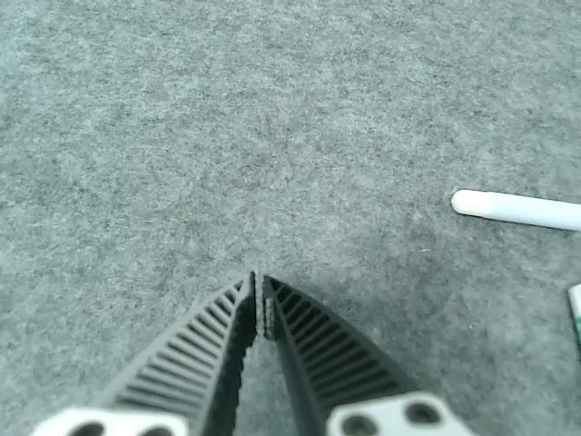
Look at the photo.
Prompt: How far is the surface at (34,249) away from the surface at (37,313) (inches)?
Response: About 1.1 inches

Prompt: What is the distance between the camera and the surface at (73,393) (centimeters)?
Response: About 14.4 centimeters

